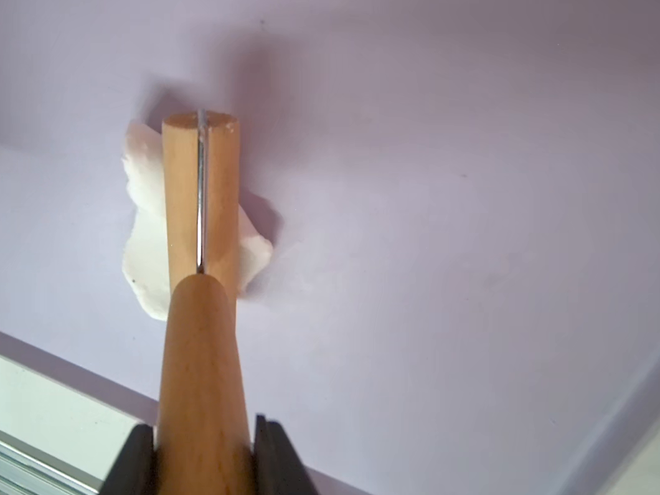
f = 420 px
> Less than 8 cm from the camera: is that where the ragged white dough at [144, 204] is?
no
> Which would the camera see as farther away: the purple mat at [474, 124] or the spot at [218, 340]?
purple mat at [474, 124]
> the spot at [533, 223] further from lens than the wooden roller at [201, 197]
yes
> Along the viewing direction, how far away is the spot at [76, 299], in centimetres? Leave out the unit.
23.1
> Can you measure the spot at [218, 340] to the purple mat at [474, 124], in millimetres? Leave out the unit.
131
